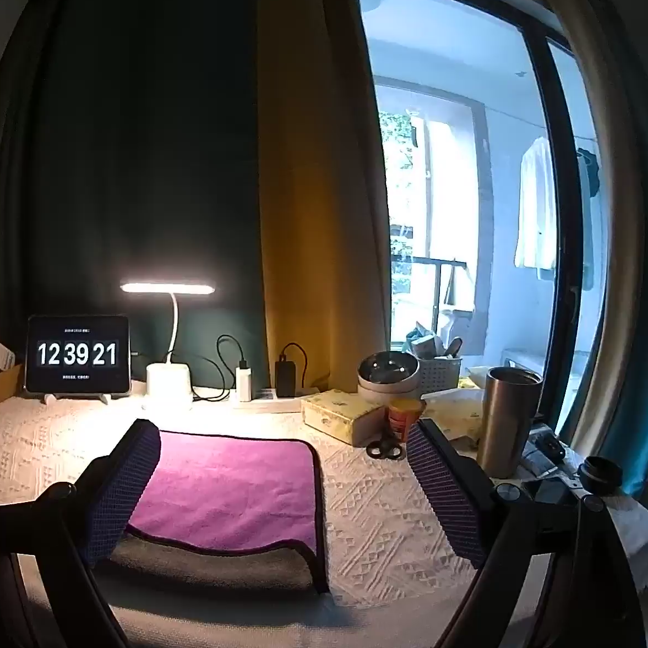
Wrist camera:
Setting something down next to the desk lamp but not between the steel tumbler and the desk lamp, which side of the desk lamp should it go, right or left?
Left

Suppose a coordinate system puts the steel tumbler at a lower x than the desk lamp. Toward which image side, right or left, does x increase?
Left

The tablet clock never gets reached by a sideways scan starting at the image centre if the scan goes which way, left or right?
Right

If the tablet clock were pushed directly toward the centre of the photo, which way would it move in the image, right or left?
Right

